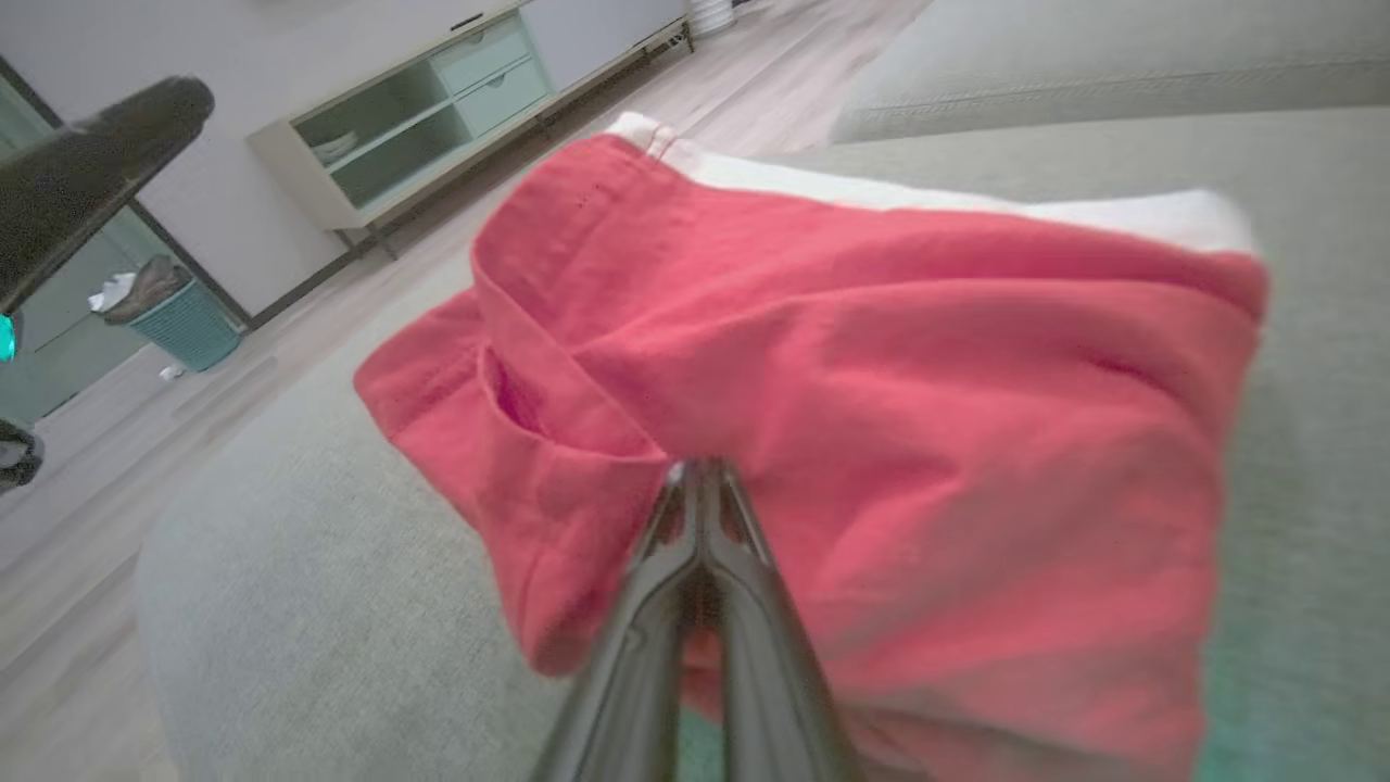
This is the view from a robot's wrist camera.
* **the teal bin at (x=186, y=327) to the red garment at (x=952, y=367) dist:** 93in
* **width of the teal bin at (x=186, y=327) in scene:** 8in
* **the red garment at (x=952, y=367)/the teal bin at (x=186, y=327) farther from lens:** the teal bin
